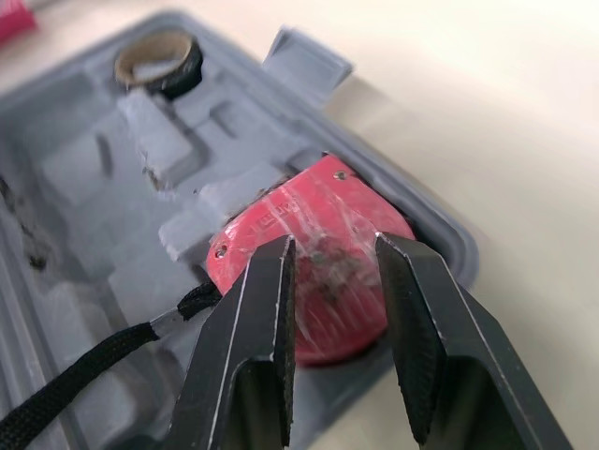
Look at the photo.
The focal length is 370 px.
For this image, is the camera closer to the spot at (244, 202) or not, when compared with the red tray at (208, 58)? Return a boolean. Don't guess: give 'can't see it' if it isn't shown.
can't see it
Which of the spot at (172, 243) and the tape roll at (159, 65) is the camera farther from? Don't guess: give 'can't see it' if it isn't shown.
tape roll at (159, 65)
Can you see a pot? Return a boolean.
False
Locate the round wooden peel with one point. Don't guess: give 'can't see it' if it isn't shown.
can't see it
